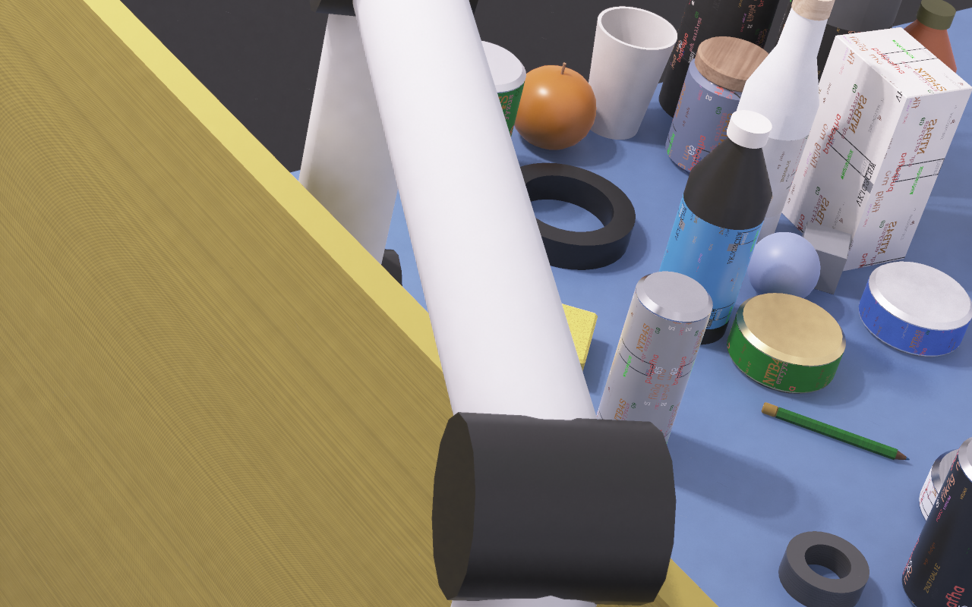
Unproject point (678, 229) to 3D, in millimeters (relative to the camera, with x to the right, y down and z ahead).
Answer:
(142, -55, 1507)

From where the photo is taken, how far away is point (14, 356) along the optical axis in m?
1.37

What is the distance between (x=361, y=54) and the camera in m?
1.04

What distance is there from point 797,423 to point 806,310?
0.10 metres

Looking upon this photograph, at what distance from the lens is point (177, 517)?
4.041 ft

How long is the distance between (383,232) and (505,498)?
39.8 centimetres

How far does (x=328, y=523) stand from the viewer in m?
1.09

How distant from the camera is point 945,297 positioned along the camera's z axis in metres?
1.60

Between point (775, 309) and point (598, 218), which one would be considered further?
point (598, 218)

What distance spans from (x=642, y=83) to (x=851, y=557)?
515 mm

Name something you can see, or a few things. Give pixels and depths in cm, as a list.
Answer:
- cup [627,67]: 170.4 cm
- cube [828,253]: 161.5 cm

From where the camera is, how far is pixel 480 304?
82.7 cm

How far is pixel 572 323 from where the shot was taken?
1.50 meters

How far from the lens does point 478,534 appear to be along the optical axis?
2.445 feet

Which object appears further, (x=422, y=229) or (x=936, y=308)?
(x=936, y=308)

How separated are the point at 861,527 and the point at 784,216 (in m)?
0.37

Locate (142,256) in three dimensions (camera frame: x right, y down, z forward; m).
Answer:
(-0.199, -0.027, 1.184)

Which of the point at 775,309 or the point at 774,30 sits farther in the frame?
the point at 774,30
